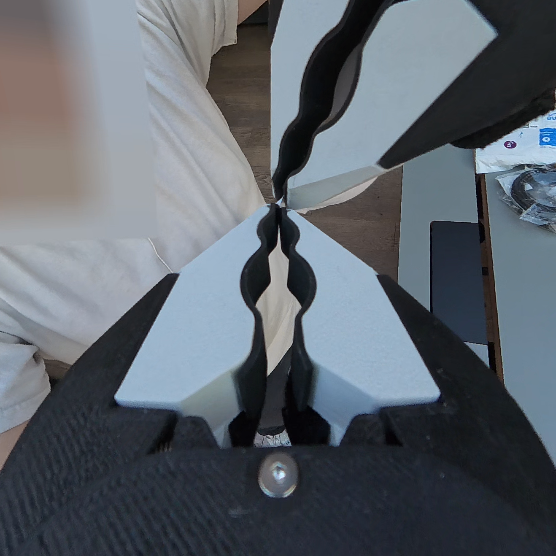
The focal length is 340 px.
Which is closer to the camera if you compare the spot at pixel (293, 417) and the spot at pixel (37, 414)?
The spot at pixel (37, 414)
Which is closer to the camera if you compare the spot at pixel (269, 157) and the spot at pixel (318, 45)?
The spot at pixel (318, 45)
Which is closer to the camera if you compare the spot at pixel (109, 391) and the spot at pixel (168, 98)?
The spot at pixel (109, 391)
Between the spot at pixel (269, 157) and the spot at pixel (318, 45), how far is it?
81.1 in
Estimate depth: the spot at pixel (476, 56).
2.5 in
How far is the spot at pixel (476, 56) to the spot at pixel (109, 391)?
3.9 in
